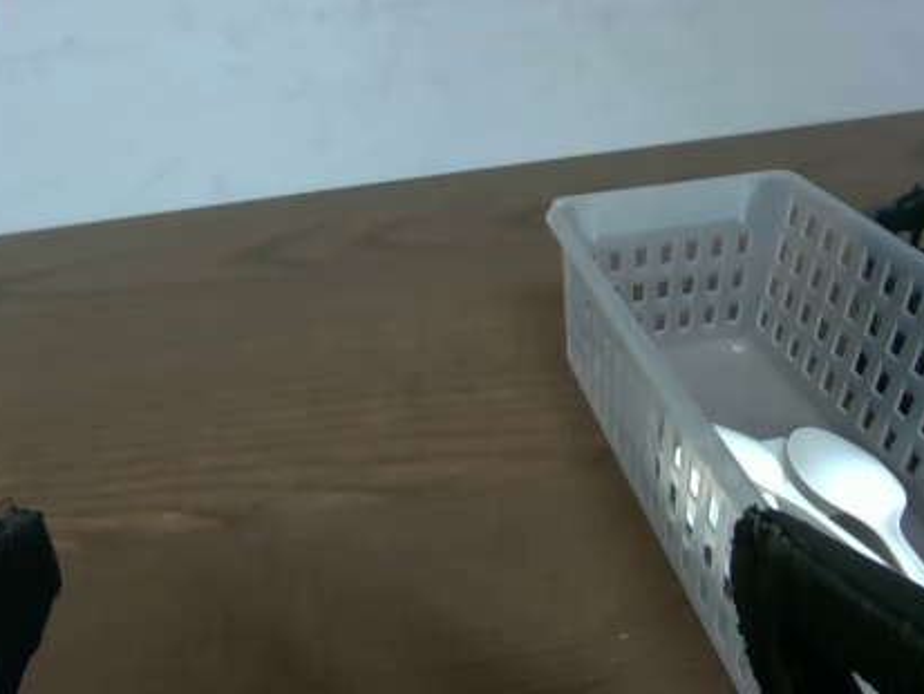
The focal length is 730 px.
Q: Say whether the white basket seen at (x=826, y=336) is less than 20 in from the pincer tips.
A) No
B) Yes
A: B
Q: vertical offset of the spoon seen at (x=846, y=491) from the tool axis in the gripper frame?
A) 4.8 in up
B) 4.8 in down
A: B
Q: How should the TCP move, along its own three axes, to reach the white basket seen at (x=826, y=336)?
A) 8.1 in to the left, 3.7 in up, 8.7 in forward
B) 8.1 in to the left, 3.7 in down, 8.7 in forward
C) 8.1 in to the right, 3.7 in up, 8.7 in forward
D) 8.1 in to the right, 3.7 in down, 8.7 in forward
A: D
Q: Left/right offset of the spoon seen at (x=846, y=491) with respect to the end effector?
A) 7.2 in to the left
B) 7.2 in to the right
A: B
